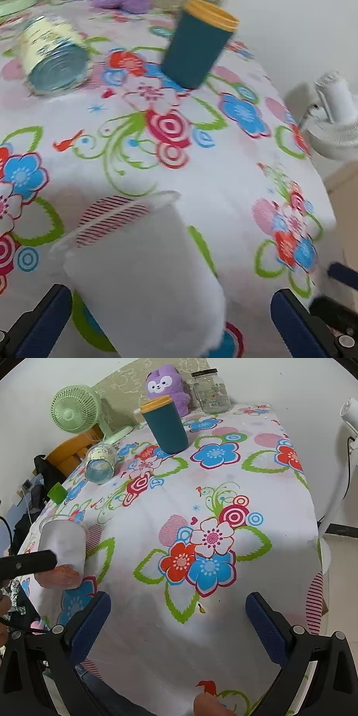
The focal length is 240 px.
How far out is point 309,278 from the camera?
0.660 ft

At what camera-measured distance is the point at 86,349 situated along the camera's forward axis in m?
0.107

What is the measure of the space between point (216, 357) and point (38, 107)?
259 mm

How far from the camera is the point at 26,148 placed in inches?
6.54

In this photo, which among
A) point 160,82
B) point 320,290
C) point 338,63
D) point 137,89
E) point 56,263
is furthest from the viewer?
point 338,63

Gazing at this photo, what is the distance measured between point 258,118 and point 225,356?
0.292m

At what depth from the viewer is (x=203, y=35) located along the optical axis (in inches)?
8.99

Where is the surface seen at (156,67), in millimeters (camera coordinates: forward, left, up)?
(298, 28, 152)

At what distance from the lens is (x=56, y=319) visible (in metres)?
0.080

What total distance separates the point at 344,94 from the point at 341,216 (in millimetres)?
767

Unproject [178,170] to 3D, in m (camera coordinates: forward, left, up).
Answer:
(0.209, 0.001, 0.008)

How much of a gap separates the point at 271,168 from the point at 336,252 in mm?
135

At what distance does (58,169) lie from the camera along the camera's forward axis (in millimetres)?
167

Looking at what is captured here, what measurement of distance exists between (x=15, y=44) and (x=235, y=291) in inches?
15.75

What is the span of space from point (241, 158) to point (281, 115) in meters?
0.176

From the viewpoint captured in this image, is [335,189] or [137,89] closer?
[137,89]

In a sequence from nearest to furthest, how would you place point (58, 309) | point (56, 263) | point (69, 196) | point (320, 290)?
1. point (58, 309)
2. point (56, 263)
3. point (69, 196)
4. point (320, 290)

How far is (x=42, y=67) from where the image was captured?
16.9 cm

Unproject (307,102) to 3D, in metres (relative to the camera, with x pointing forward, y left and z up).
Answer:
(0.794, -0.486, 0.309)

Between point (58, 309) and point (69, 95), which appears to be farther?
point (69, 95)

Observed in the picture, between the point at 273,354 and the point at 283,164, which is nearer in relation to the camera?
the point at 273,354

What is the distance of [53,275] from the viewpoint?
0.412 ft

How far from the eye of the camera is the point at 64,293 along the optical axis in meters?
0.092
